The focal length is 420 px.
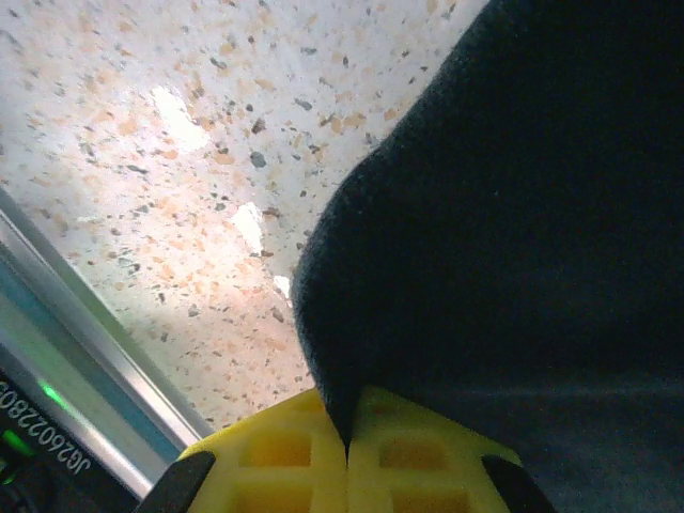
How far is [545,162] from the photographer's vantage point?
0.292 feet

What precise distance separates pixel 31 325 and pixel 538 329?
148mm

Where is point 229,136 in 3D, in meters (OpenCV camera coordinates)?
(-0.025, -0.027, 0.092)

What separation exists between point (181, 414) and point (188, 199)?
9.5 cm

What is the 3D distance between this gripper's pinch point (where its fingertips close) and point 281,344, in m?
0.031

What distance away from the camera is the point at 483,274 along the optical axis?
3.94 inches

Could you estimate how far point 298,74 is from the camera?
0.283ft

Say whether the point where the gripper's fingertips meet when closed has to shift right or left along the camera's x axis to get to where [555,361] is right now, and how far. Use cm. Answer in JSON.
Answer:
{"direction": "right", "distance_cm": 5.4}

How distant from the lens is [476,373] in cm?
10.7

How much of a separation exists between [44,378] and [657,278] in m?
0.173

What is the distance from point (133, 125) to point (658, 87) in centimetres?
11.0

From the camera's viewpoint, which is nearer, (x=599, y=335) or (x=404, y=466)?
(x=404, y=466)

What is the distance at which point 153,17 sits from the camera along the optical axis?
0.272 ft

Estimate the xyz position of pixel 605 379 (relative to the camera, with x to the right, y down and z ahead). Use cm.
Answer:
(6.9, 3.2, 10.7)

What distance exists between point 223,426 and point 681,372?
12.8cm

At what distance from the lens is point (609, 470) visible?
12.2 cm

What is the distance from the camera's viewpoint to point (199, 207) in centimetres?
10.0

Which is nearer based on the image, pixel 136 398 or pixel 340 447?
pixel 340 447

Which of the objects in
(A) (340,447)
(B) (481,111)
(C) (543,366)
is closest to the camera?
(A) (340,447)

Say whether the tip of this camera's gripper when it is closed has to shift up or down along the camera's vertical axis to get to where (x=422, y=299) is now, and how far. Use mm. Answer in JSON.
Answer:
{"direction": "up", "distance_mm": 23}

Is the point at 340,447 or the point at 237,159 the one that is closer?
the point at 340,447

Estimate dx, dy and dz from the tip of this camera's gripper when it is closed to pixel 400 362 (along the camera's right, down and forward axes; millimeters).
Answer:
(13, -7, 12)

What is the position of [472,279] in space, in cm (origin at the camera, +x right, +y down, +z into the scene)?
(3.2, 0.6, 10.1)

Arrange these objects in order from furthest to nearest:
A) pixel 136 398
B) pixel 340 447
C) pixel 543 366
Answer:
pixel 136 398 → pixel 543 366 → pixel 340 447

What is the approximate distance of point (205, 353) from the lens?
119 mm

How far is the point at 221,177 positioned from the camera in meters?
0.097

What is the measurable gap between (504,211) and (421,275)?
2.4cm
